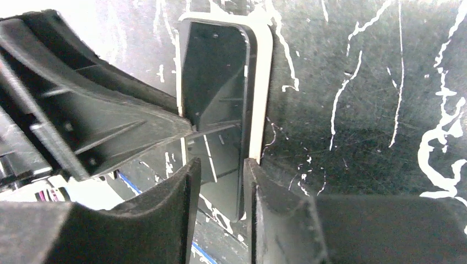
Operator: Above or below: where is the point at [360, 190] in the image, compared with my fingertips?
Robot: Below.
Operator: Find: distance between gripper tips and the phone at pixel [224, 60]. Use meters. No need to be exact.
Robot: 0.06 m.
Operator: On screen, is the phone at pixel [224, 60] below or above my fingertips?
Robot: Above.
